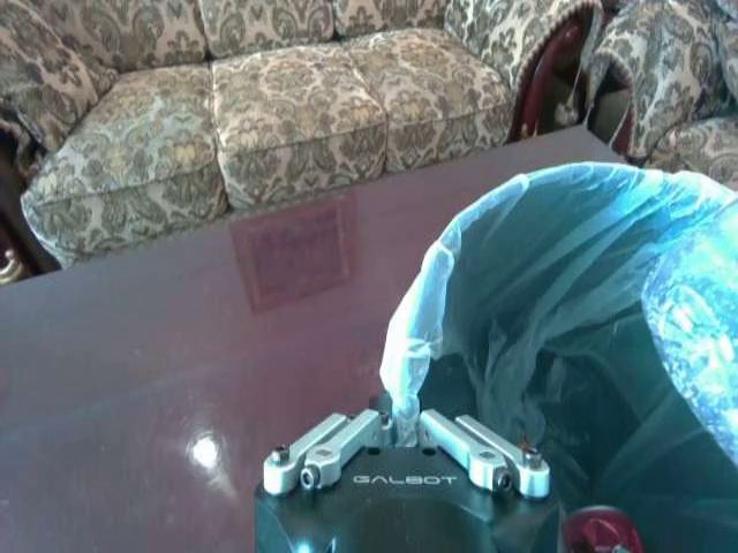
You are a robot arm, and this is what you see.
**Determine whether the spot at (582, 214) is positioned farther from the camera than the spot at (690, 95). Yes or no?**
No.

**Estimate how far from the lens the spot at (367, 69) is. Measure in cm. A rough figure will do. Digits only.**
146

**I need to know which is nearer the camera, the spot at (650, 245) or the spot at (170, 227).**
spot at (650, 245)

**How far does the spot at (68, 209) sit from the spot at (367, 69) (cm)? A rough figure will do. Digits only.**
104

**Work out how far the spot at (68, 209) is from the camera's viewpoint. Measure in cm. A rough figure will do. Digits only.**
107

